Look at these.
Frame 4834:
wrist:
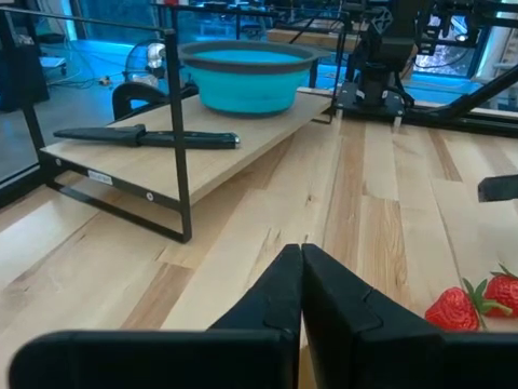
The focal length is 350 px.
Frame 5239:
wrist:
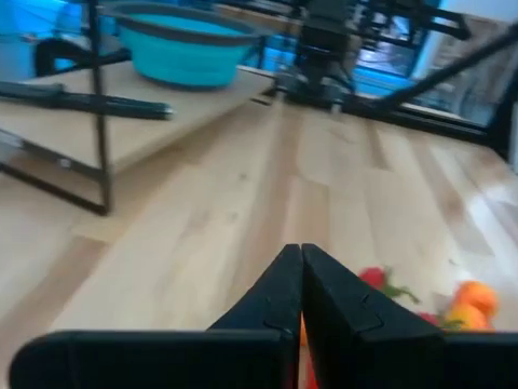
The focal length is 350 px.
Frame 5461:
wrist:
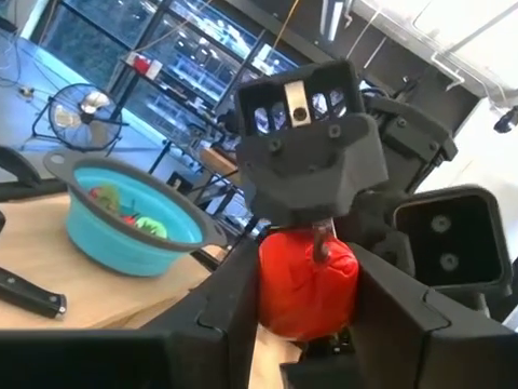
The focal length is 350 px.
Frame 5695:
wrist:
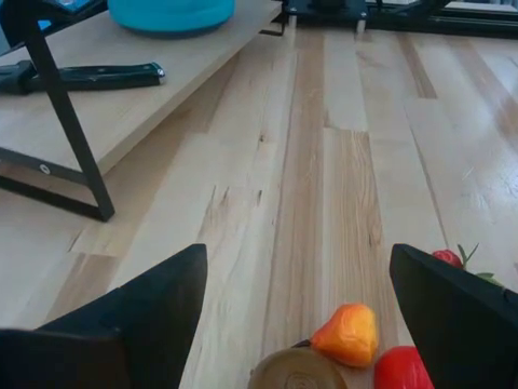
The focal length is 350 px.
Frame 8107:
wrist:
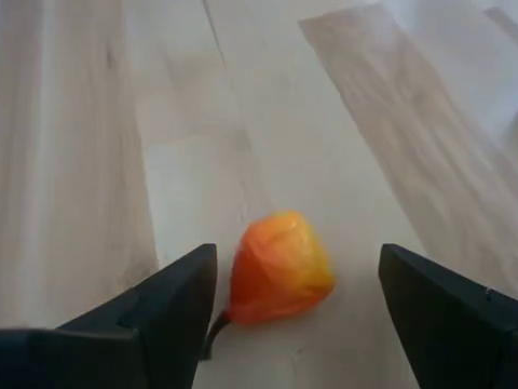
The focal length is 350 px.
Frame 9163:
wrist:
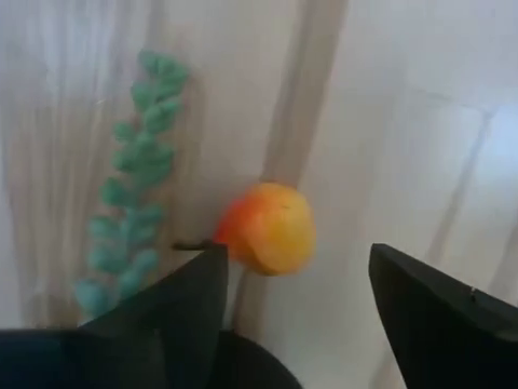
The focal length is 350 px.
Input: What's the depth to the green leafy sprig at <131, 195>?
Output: 4.9 in
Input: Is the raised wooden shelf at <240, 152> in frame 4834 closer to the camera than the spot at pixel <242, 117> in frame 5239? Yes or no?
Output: yes
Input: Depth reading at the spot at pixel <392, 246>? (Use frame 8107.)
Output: 4.0 in
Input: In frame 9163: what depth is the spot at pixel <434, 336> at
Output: 2.8 in
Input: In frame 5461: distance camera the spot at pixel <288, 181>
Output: 4.3 in
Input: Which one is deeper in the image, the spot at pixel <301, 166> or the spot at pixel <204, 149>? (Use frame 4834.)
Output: the spot at pixel <301, 166>
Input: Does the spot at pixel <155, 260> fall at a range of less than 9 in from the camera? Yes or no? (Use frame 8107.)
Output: yes
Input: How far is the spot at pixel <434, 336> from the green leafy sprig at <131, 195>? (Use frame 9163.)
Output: 4.0 in
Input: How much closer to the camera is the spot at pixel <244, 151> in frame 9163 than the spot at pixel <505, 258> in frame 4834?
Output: 7.6 in
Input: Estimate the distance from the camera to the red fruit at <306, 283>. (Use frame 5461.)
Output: 3.3 in
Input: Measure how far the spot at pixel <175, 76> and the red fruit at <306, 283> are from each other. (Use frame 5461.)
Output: 177.6 in
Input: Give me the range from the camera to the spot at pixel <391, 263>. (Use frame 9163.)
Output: 3.5 in
